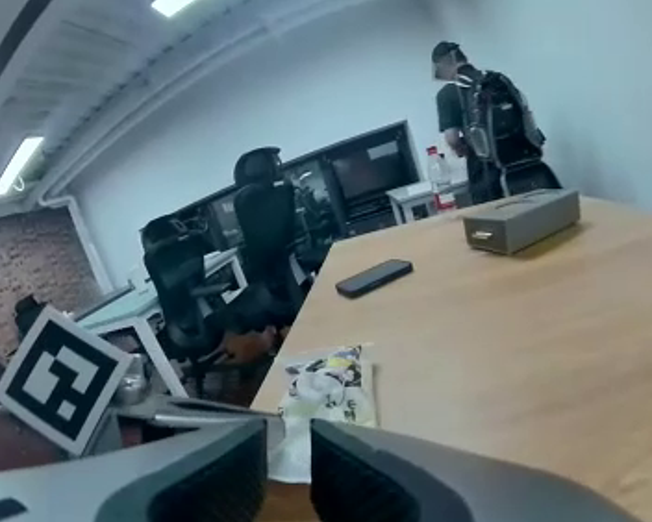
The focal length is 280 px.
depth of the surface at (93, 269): 3.5 meters
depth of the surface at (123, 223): 3.4 meters
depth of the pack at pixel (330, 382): 0.2 meters
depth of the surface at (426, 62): 2.4 meters
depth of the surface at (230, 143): 2.9 meters
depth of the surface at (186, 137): 2.9 meters
